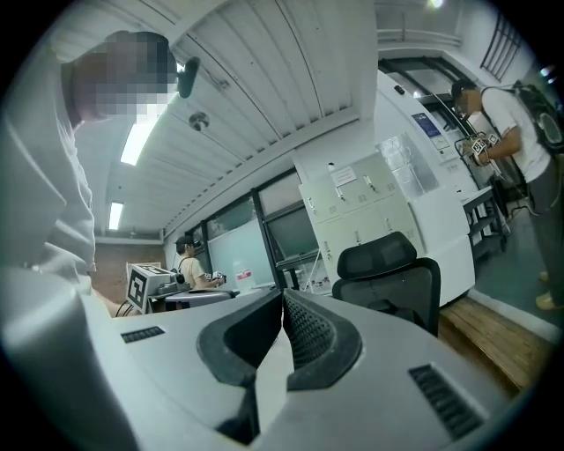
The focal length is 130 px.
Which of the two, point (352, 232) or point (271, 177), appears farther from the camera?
point (271, 177)

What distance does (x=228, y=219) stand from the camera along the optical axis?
8.954ft

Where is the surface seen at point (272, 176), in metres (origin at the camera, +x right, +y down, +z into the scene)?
(-0.184, -0.868, 2.306)

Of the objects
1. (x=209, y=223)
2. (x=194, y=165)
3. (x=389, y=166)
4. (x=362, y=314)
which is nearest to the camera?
(x=362, y=314)

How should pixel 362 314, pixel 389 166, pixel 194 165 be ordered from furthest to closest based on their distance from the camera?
pixel 194 165, pixel 389 166, pixel 362 314

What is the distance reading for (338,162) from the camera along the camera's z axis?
161.9cm

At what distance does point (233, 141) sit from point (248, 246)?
1.769m

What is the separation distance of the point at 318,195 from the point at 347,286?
87.2cm

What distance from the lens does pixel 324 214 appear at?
1.212m

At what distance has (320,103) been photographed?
4.543 feet

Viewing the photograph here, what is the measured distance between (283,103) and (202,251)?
339.8cm

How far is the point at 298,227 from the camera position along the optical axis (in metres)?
2.122

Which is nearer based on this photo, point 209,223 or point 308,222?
point 308,222

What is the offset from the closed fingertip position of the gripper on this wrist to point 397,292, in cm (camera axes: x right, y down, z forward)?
(53.1, 25.3, 35.1)

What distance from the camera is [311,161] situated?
177.8 centimetres

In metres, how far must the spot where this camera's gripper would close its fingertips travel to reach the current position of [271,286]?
2.281

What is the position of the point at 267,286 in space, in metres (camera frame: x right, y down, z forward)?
(-0.271, 1.077, 2.191)

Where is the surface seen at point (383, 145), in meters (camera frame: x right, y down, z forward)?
(1.036, -0.816, 1.058)

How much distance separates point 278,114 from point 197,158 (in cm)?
130.8

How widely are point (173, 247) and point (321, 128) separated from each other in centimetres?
450.1

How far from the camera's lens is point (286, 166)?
2149 mm

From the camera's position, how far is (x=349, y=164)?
1.151 m

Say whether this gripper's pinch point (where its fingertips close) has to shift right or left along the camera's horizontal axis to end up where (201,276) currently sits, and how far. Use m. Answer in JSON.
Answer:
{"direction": "left", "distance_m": 0.787}

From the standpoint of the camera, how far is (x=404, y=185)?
3.180ft

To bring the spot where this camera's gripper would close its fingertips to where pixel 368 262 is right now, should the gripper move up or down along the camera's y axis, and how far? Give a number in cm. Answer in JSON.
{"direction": "down", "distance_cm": 12.4}

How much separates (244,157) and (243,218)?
1131 mm
